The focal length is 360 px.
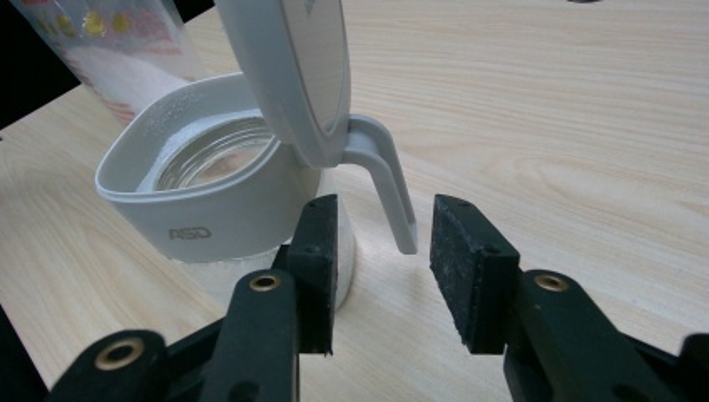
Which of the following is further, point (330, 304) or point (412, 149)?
point (412, 149)

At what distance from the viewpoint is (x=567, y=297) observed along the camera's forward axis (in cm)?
6.5

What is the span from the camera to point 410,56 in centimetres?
35.0

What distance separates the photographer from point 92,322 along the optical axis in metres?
0.219

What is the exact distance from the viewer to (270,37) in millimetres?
75

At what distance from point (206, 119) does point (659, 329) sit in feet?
0.724

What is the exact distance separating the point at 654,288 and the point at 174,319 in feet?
0.802

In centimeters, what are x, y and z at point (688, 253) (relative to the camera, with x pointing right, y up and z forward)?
(15.7, -2.5, 16.9)

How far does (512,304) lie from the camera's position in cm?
7.3

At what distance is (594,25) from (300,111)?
1.129 feet

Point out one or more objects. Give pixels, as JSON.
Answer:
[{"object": "jar", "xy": [209, 183]}]

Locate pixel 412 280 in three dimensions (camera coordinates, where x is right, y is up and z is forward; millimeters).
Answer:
(31, -42, 192)

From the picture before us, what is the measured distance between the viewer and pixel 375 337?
17.6 centimetres

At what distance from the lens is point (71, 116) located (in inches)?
17.19

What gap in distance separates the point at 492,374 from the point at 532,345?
109 mm

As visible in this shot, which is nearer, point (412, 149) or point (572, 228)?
point (572, 228)

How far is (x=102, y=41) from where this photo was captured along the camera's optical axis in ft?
0.723

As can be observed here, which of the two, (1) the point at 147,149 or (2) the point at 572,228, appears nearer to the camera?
(1) the point at 147,149
